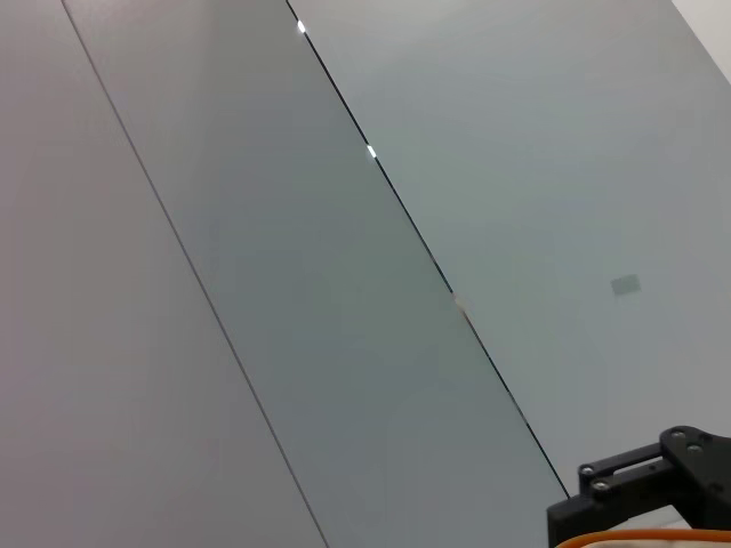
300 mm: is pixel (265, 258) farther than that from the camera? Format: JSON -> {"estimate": true}
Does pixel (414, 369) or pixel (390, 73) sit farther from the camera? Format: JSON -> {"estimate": "pixel (390, 73)"}
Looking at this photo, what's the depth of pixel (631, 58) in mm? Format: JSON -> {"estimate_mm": 790}
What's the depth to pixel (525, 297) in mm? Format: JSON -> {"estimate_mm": 886}
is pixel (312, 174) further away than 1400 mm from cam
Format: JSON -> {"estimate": false}
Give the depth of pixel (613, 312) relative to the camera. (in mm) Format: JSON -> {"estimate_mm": 827}
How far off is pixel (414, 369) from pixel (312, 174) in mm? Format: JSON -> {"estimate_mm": 267}
